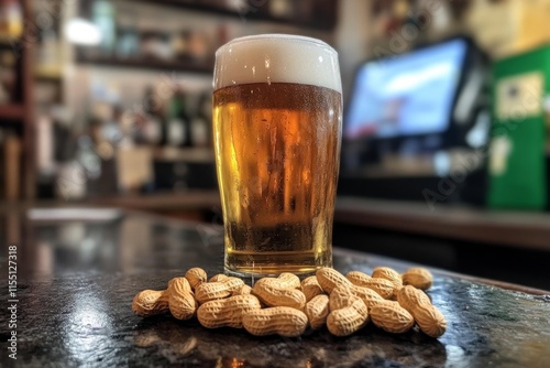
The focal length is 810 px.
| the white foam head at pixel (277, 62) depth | 0.521 meters |
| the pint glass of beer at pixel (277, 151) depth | 0.515 meters |
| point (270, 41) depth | 0.525 meters |
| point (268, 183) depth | 0.518 meters |
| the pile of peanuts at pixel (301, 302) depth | 0.462 meters |
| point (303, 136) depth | 0.516 meters |
